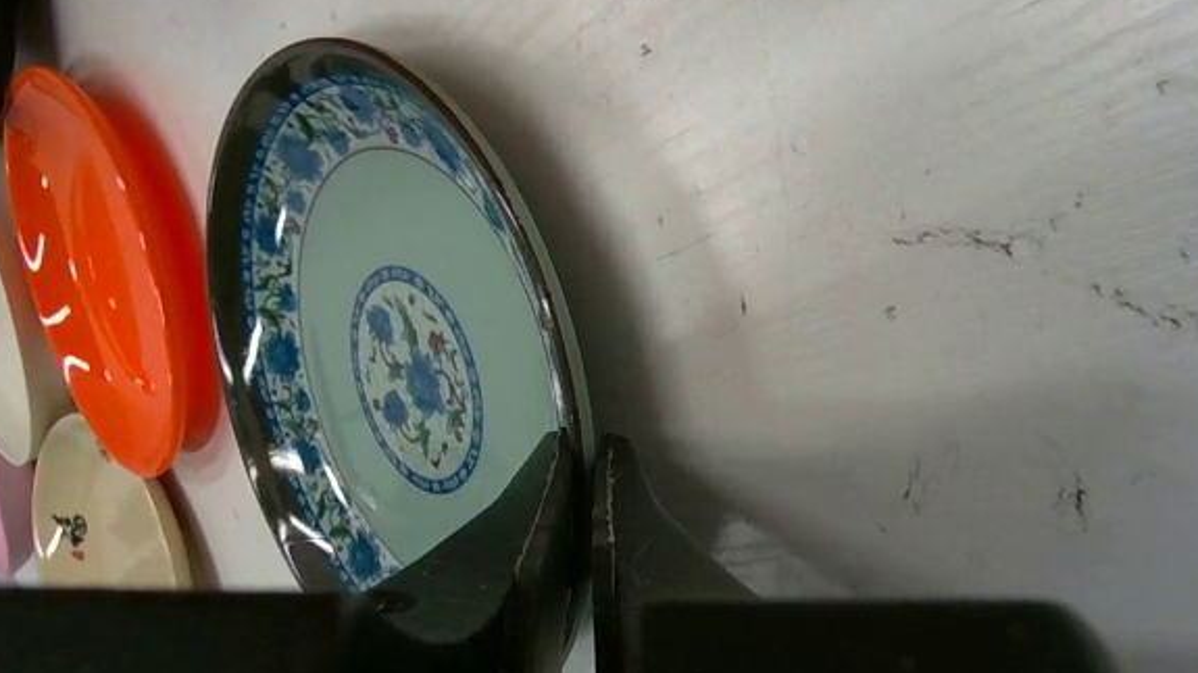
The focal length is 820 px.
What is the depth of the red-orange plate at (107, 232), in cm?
27.4
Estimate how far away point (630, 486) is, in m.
0.12
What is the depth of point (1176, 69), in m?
0.08
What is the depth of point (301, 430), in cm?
21.0
